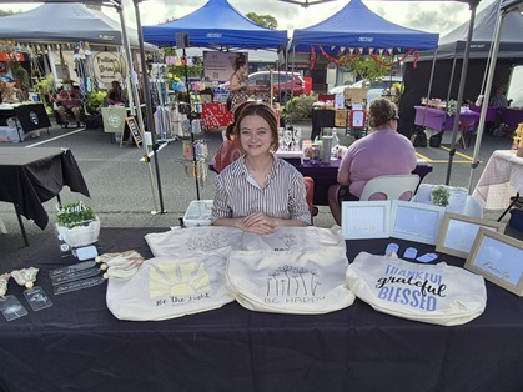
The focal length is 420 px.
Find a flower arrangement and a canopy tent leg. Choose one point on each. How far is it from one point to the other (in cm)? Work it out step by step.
Flower arrangement: at (78, 225), depth ~ 143.9 cm
Canopy tent leg: at (487, 100), depth ~ 287.1 cm
Difference in the image plane ~ 226.6 cm
Depth difference = 287.1 - 143.9 = 143.2 cm
Total distance = sqrt(difference in the image plane**2 + depth difference**2) = sqrt(226.6**2 + 143.2**2) = 268.1 cm
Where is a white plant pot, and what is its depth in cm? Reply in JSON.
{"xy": [80, 234], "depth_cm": 144.8}
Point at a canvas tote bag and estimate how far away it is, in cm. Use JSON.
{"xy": [417, 289], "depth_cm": 120.3}
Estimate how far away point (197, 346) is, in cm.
114.7
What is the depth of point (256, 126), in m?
1.72
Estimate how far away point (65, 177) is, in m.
3.16
